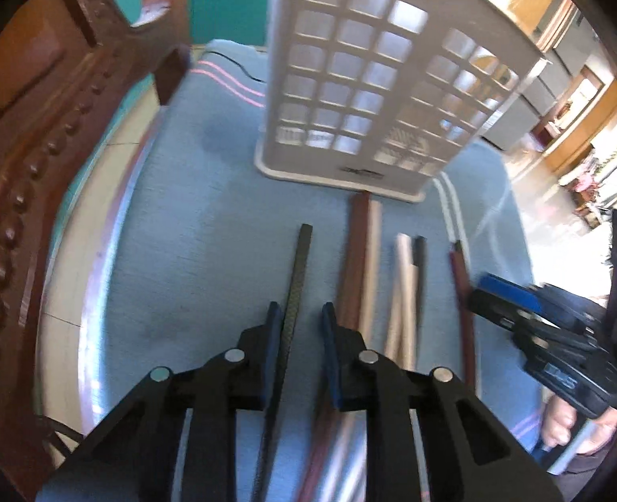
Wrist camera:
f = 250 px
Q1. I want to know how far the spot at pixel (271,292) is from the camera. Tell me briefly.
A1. 110 millimetres or so.

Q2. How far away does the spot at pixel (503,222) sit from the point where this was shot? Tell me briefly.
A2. 167 millimetres.

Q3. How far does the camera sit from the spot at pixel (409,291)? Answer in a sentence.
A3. It's 124 millimetres away.

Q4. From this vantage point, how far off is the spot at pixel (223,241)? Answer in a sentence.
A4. Its depth is about 114 millimetres.

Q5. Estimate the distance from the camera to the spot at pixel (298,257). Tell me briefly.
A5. Depth: 118 millimetres.

